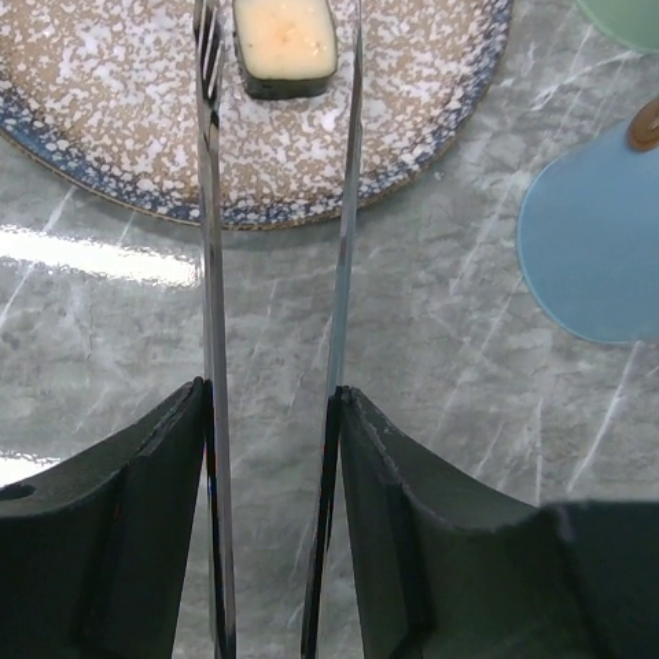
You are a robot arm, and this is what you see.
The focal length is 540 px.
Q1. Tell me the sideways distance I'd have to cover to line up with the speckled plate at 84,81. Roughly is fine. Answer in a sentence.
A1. I need to move sideways to line up with the speckled plate, and the move is 89 millimetres to the left.

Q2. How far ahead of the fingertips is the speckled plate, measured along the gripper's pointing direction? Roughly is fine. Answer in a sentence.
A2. Along the tool axis, the speckled plate sits beyond the tool tip by 153 millimetres.

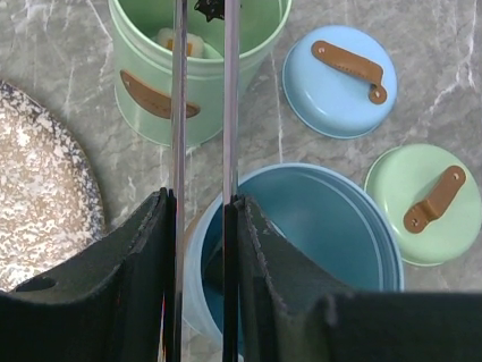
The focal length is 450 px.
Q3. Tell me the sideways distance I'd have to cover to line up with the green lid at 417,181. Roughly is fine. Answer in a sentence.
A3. I need to move sideways to line up with the green lid at 417,181, and the move is 176 millimetres to the right.

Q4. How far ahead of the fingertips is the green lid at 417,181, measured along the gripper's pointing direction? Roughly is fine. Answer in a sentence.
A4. Along the tool axis, the green lid at 417,181 sits beyond the tool tip by 149 millimetres.

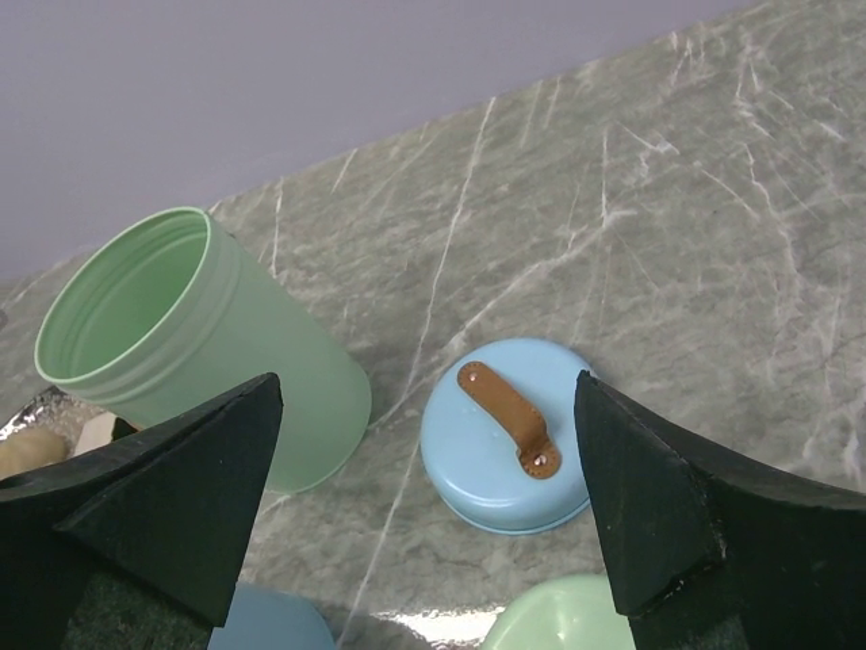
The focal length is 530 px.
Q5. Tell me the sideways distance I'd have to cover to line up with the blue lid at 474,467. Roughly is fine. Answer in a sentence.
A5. I need to move sideways to line up with the blue lid at 474,467, and the move is 21 millimetres to the right.

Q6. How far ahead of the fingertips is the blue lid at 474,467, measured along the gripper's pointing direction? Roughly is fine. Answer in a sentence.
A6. Along the tool axis, the blue lid at 474,467 sits beyond the tool tip by 38 millimetres.

